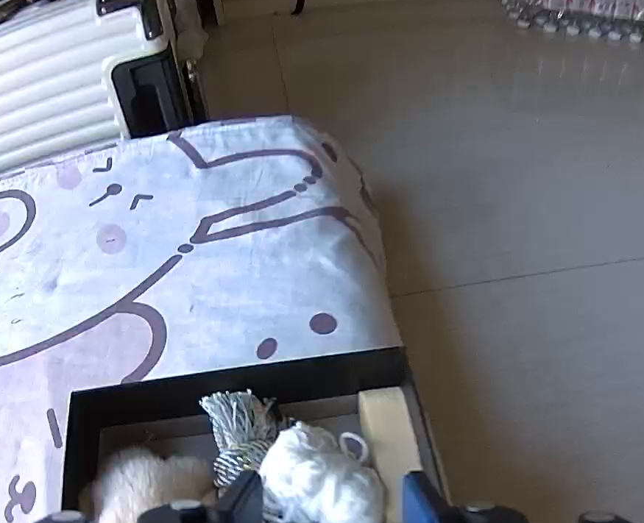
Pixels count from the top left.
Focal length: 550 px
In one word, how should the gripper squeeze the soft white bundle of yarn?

Gently

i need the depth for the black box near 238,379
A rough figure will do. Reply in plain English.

About 301 mm from the camera.

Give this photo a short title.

Soft Items in an Open Box

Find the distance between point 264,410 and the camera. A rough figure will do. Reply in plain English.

Somewhere near 302 mm.

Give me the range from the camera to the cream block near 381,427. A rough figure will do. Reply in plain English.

It's about 289 mm away.

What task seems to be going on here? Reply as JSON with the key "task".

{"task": "picking up or placing soft items in an open box"}

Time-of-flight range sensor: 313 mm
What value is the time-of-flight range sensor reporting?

The time-of-flight range sensor reports 313 mm.

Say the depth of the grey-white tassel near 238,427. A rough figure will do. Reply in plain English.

Roughly 289 mm.

